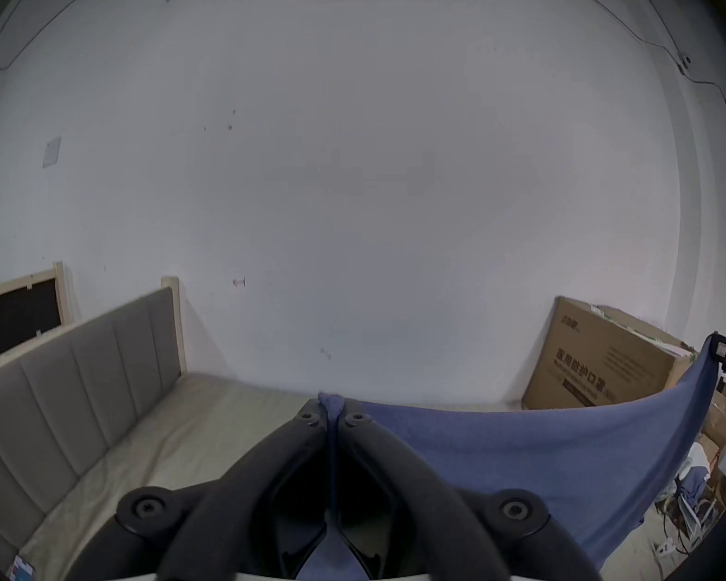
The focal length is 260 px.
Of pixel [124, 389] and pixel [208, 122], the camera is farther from pixel [208, 122].
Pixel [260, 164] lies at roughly 75.3 cm from the camera.
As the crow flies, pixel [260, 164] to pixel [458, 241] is 70.4 cm.
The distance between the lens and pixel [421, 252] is 85.1 cm.
